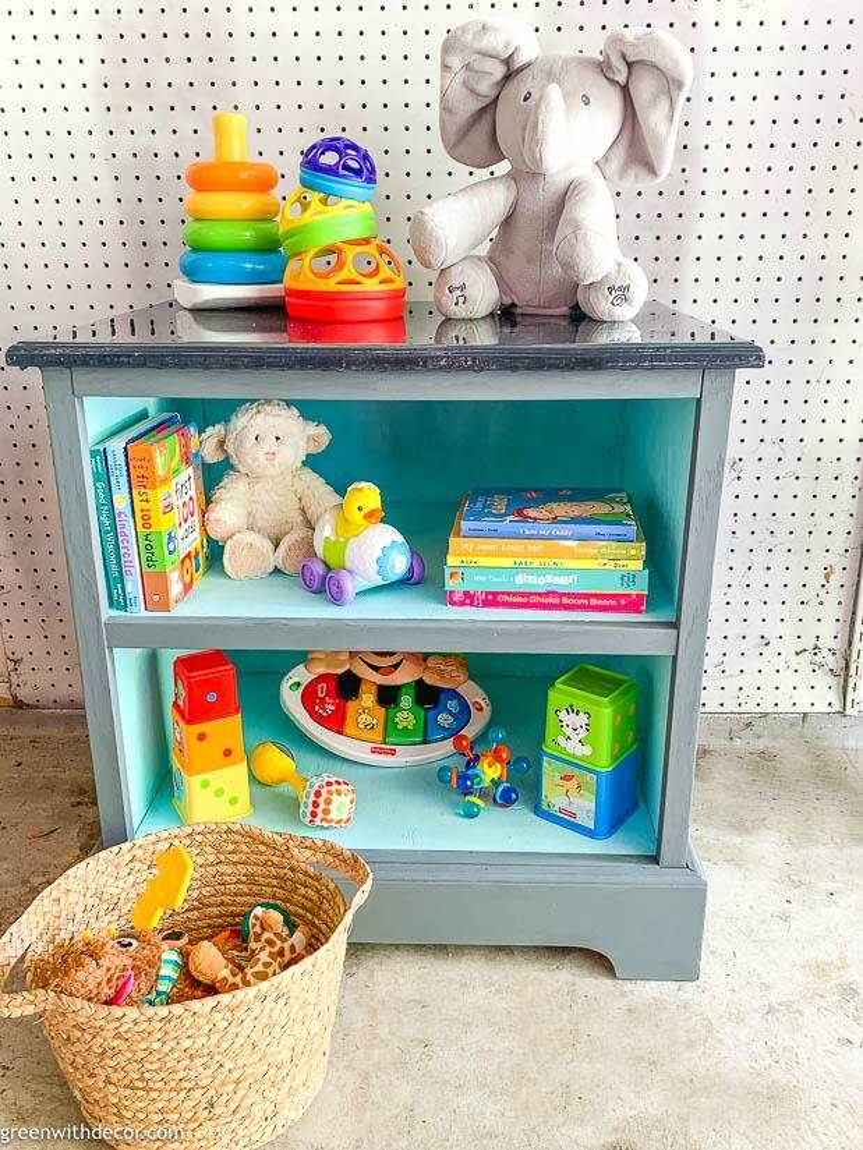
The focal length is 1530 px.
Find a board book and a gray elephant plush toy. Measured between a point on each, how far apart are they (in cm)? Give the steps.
Board book: at (123, 508), depth ≈ 149.8 cm
Gray elephant plush toy: at (547, 167), depth ≈ 153.9 cm
Offset in the image plane ≈ 54.0 cm
Depth offset = 153.9 − 149.8 = 4.1 cm
Total distance = √(offset in the image plane² + depth offset²) = √(54.0² + 4.1²) = 54.2 cm
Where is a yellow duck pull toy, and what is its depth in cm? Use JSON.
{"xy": [359, 549], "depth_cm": 154.3}
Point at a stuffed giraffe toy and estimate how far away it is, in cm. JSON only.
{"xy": [260, 954], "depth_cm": 146.3}
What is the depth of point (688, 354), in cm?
139.8
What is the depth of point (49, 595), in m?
1.973
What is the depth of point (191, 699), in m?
1.580
